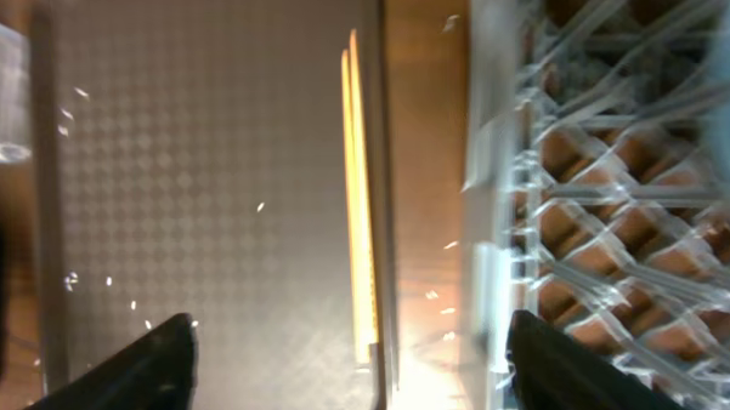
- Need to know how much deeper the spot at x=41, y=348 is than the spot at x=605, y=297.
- about 0.052 metres
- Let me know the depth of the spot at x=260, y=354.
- about 0.318 metres
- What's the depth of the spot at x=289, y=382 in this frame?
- about 0.316 metres
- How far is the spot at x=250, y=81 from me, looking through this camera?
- about 0.316 metres
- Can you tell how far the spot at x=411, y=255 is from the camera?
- about 0.307 metres
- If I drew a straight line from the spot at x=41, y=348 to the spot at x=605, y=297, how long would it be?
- about 0.470 metres
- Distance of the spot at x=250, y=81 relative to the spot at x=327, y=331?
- about 0.210 metres
